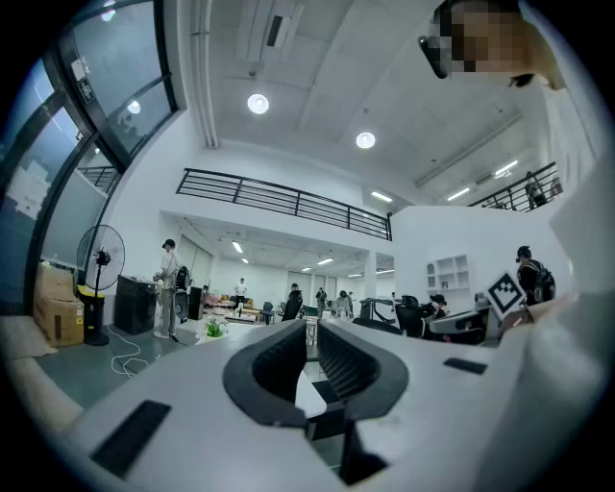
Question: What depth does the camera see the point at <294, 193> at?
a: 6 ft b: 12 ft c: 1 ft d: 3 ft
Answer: b: 12 ft

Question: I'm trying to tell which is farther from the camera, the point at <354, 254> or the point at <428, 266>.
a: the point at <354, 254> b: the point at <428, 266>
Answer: a: the point at <354, 254>

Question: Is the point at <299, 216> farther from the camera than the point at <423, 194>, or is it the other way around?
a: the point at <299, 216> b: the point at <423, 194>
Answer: b: the point at <423, 194>

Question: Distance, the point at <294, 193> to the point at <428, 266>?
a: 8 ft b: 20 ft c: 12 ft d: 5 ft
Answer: c: 12 ft

